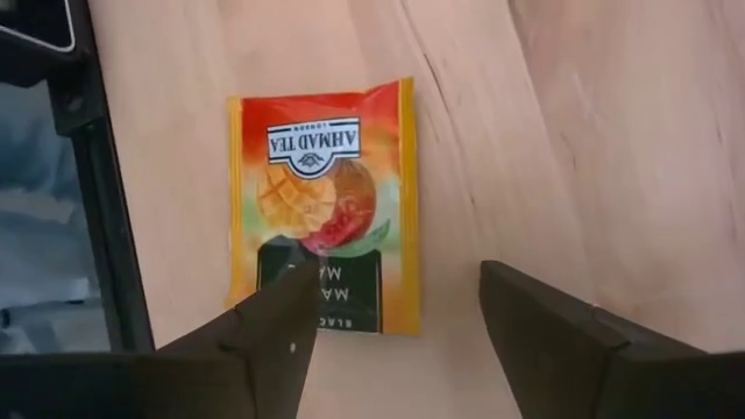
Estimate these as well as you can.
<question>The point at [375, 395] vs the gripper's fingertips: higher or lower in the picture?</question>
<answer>Lower.</answer>
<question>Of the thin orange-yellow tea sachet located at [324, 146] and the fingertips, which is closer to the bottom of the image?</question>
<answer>The fingertips.</answer>
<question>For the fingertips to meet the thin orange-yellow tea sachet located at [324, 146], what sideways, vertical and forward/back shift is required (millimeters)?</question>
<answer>24 mm to the left, then 35 mm up, then 14 mm forward.</answer>
